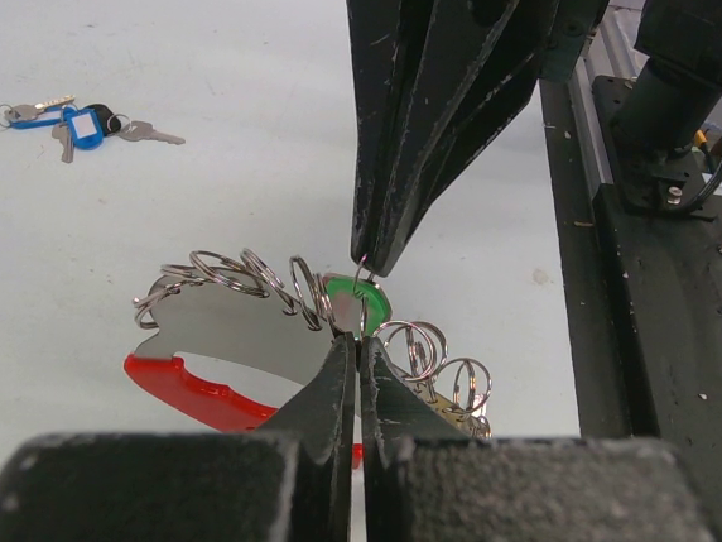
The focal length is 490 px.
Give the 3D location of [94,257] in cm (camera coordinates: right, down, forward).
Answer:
(-17.4, -0.9, 32.0)

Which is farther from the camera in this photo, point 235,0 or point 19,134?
point 235,0

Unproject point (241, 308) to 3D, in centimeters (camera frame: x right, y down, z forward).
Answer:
(-3.7, 1.2, 15.4)

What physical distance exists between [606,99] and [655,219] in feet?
0.507

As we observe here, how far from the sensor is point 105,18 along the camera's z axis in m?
0.523

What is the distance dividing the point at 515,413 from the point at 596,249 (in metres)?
0.171

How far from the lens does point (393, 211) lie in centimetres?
14.1

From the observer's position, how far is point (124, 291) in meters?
0.305

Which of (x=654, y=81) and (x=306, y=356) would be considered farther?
(x=654, y=81)

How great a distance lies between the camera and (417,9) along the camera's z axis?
0.387 ft

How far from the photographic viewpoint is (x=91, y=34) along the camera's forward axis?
19.66 inches

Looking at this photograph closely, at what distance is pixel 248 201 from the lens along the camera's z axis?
363mm

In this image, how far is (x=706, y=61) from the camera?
1.125ft

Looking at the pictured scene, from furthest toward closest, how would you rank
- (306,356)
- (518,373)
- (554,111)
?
(554,111) → (518,373) → (306,356)

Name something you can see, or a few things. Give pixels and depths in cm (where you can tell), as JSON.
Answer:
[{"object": "green-headed key", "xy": [364, 303], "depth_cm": 15.8}, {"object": "blue-headed key", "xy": [82, 123], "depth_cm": 39.7}, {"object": "keyring", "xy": [246, 282]}]

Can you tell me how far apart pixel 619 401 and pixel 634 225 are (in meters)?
0.145

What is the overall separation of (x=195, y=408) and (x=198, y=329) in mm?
51

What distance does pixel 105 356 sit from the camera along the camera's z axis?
27.4cm
